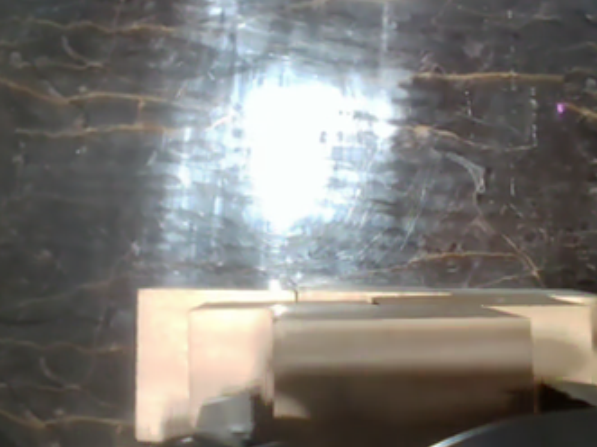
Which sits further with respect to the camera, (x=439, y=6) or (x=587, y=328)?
(x=439, y=6)

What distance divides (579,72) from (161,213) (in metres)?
0.196

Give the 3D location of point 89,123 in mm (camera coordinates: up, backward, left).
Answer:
(46, -367, 95)

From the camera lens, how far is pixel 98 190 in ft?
1.201

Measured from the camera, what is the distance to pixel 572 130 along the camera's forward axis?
36.9 cm

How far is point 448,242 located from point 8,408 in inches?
8.29

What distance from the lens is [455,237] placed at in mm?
367

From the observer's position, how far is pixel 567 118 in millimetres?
369

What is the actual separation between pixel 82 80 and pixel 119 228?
2.76 inches

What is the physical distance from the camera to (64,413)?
0.362m

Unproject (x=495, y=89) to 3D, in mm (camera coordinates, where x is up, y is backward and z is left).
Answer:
(60, -369, -87)

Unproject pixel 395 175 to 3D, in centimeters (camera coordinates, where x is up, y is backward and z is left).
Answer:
(2.1, -36.7, -4.3)

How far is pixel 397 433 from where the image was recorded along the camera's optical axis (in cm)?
17.2

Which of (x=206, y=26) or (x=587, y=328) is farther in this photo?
(x=206, y=26)

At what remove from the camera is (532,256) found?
367 millimetres

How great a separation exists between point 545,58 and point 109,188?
0.204m

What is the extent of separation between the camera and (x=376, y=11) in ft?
1.215

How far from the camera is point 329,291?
364 mm

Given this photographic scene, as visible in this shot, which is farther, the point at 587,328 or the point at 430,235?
the point at 430,235

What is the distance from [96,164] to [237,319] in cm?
14.9

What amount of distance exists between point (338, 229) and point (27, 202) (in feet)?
0.464
